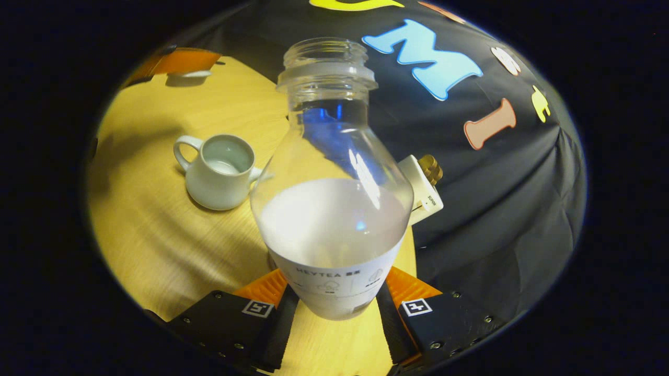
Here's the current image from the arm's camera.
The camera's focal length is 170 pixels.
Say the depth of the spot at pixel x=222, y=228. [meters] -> 0.152 m.
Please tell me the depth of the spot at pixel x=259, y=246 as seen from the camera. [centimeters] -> 17.3 cm.
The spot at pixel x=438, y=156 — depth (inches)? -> 17.9 in.
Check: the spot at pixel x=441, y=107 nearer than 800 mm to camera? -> Yes.
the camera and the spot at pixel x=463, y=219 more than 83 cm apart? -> No.
